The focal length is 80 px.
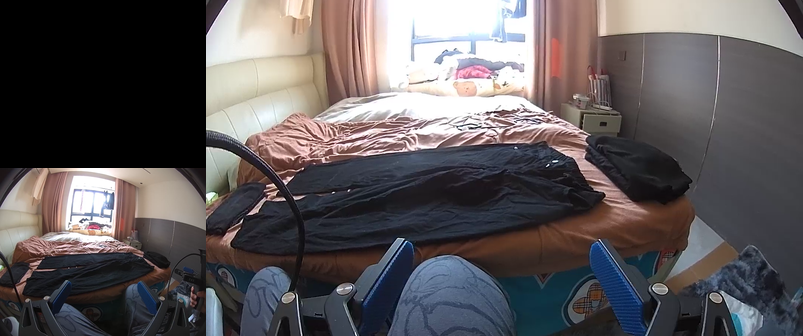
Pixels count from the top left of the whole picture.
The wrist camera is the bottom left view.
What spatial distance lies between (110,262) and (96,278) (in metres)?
0.184

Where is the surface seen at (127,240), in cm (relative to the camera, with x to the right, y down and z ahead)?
(62.5, -42.8, 193.3)

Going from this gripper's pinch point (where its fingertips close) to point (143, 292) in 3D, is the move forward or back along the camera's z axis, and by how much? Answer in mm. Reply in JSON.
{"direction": "back", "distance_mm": 44}

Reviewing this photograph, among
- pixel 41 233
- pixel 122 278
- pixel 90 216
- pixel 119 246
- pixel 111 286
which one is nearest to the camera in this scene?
pixel 111 286

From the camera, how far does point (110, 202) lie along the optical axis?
2.007m

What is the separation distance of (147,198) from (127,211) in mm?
776

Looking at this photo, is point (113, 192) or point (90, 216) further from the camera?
point (90, 216)

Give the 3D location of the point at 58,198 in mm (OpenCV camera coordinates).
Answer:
(-1004, -1341, 1204)

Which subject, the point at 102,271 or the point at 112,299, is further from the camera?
the point at 102,271

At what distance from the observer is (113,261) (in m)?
0.599

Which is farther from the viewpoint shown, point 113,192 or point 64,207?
point 113,192

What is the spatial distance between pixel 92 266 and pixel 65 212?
1.725 m

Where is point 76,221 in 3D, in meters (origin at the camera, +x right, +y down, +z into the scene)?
(-0.919, -1.246, 2.425)

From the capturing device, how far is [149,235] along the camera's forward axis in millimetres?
1705

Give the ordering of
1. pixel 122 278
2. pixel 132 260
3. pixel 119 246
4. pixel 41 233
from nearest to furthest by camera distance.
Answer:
1. pixel 122 278
2. pixel 132 260
3. pixel 119 246
4. pixel 41 233

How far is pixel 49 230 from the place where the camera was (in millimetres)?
1457

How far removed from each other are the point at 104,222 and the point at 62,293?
233.4cm

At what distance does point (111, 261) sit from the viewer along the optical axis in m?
0.600

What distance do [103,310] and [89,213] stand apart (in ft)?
9.281

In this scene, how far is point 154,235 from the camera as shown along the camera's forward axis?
1541 millimetres

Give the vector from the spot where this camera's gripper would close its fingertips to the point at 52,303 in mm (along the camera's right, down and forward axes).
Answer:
(-50, 11, -73)

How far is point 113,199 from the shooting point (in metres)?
1.960

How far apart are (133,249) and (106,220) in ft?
6.990

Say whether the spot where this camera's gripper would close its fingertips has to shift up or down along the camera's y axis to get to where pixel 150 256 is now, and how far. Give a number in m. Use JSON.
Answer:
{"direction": "up", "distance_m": 0.051}

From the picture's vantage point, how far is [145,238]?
6.004 feet

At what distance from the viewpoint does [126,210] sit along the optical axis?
73.09 inches

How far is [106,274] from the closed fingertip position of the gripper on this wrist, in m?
0.374
